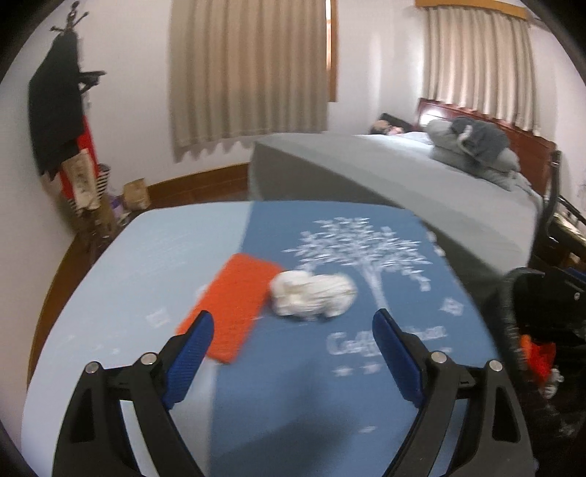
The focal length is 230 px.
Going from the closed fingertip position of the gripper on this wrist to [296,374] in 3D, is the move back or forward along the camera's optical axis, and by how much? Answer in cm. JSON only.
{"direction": "forward", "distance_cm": 4.0}

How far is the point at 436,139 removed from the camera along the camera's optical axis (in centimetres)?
124.4

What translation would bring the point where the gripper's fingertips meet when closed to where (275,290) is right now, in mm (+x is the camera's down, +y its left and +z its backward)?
(3, 16, -78)

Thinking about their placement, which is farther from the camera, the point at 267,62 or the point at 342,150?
the point at 267,62

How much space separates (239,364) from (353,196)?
2.434ft

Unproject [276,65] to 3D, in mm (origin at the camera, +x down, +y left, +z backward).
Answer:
(-1682, 148, -1533)

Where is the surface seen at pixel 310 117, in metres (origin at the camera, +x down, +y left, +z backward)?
(-1.342, -0.181, -1.990)

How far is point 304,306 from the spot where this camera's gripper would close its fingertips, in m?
0.07

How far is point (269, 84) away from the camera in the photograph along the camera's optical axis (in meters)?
1.62

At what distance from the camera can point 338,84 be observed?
199.4 cm

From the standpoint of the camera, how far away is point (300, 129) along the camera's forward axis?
2026 mm

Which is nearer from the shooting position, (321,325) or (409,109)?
(321,325)

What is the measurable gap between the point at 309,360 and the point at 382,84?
10.701 ft

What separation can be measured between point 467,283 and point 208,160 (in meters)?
2.08

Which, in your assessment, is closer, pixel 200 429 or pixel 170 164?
pixel 200 429

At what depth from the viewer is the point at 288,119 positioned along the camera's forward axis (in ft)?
6.23

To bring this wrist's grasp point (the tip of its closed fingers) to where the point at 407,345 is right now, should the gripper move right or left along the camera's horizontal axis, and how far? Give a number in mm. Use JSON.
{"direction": "right", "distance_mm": 45}

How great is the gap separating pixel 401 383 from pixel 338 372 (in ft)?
0.38

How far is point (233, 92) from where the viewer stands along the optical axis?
60.27 inches

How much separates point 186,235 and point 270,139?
4.290ft

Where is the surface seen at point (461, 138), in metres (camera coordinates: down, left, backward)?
(-0.715, -1.085, -0.999)

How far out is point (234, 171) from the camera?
199.8 cm

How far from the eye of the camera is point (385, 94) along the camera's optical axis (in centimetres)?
230.0

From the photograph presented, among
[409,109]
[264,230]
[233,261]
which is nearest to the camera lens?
[233,261]

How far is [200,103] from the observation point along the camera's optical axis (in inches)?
57.23

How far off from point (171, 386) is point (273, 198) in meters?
1.47

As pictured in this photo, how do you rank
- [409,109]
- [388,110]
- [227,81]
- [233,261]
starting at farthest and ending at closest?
1. [388,110]
2. [409,109]
3. [227,81]
4. [233,261]
